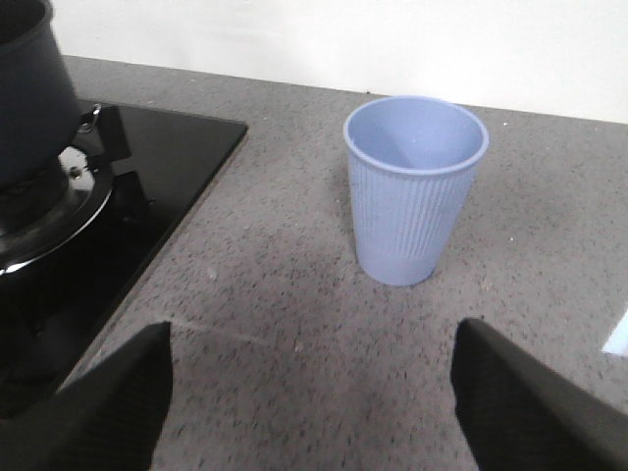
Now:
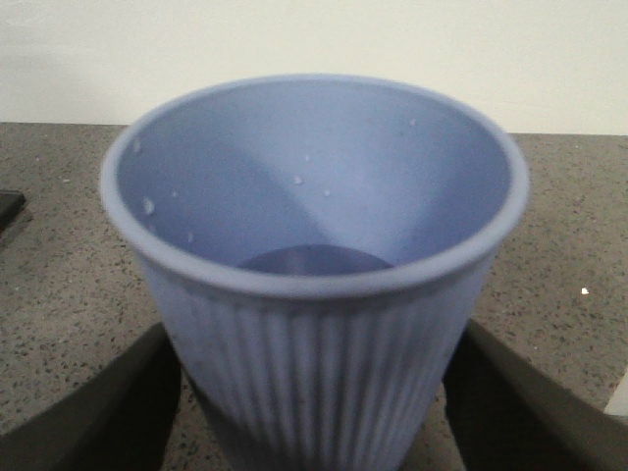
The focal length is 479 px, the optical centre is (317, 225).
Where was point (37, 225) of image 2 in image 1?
[255, 143]
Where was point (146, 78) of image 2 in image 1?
[313, 54]
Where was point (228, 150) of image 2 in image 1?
[379, 119]
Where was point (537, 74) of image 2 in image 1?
[581, 71]
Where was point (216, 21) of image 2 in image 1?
[364, 21]
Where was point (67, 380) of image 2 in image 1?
[285, 216]
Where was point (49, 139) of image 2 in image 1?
[250, 90]
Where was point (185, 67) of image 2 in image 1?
[339, 49]
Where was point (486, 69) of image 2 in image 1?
[545, 64]
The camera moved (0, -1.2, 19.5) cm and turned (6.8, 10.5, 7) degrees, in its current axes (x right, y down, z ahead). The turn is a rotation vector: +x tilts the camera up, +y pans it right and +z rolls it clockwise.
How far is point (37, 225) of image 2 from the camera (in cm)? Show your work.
Same point in image 1: (255, 143)
Lens distortion: small
Corrected for the turn = (255, 143) rotated by (-6.8, -10.5, -7) degrees = (158, 212)
Shift in x = 158 - 37 = 121 px
Pixels from centre = 158 - 317 = -159 px
Depth = (focal length * move right - pixels from centre * move ahead) / shift = (479 * 0 - (-159) * 19.5) / 121 = (0 - (-3100.5)) / 121 = 3100.5 / 121 = 25.6 cm
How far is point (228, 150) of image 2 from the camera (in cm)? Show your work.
Same point in image 1: (379, 119)
Lens distortion: small
Corrected for the turn = (379, 119) rotated by (-6.8, -10.5, -7) degrees = (281, 176)
Shift in x = 281 - 228 = 53 px
Pixels from centre = 281 - 317 = -36 px
Depth = (focal length * move right - pixels from centre * move ahead) / shift = (479 * 0 - (-36) * 19.5) / 53 = (0 - (-702)) / 53 = 702 / 53 = 13.2 cm
